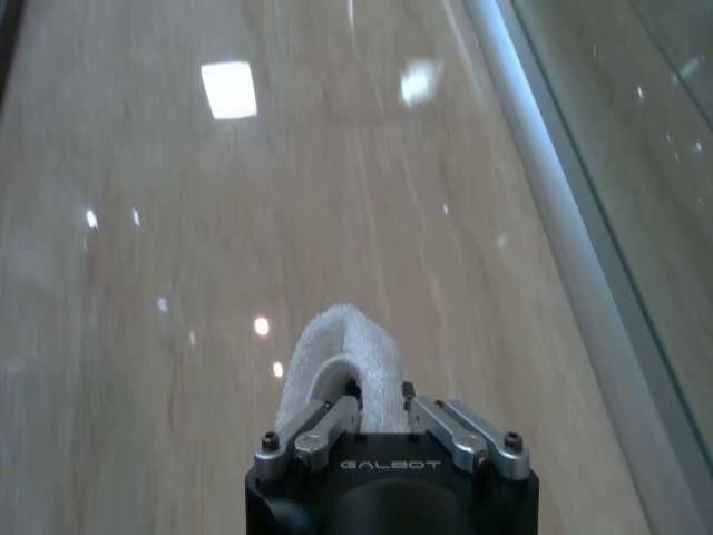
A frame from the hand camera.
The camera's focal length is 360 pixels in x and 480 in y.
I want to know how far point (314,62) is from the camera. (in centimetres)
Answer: about 39.5cm
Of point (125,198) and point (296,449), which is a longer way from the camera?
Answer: point (125,198)
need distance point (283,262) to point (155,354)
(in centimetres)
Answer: about 10.8cm
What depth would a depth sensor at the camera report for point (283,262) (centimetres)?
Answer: about 30.3cm
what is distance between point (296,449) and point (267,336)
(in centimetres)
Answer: about 15.8cm
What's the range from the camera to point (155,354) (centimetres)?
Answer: about 26.5cm
